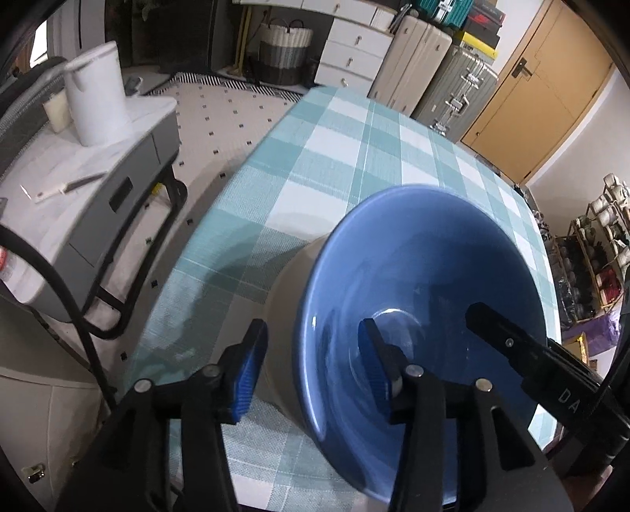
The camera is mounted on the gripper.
Operator: Find the blue bowl. Give the pixel, then the depth in m.
Robot: (425,284), 0.16 m
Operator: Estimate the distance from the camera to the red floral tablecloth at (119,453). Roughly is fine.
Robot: not in the image
